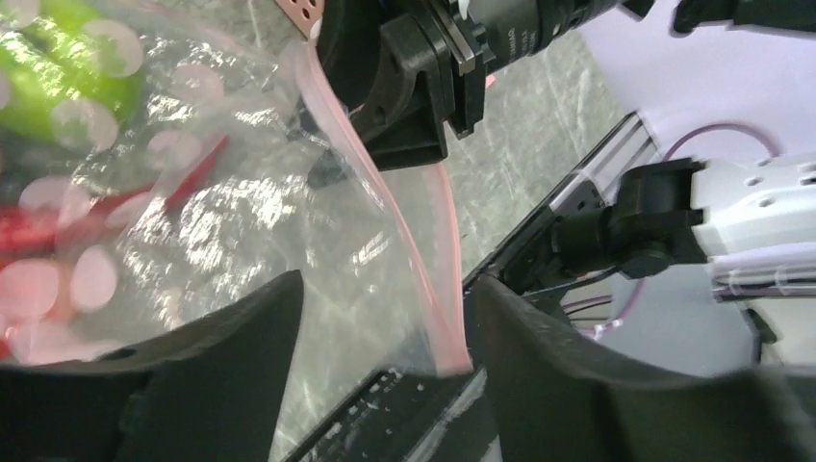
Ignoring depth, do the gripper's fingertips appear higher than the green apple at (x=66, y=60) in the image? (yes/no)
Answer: no
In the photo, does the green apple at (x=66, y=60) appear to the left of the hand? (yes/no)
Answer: yes
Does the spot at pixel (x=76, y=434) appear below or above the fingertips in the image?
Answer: below
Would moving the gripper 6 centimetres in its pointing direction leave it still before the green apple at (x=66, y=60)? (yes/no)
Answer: yes
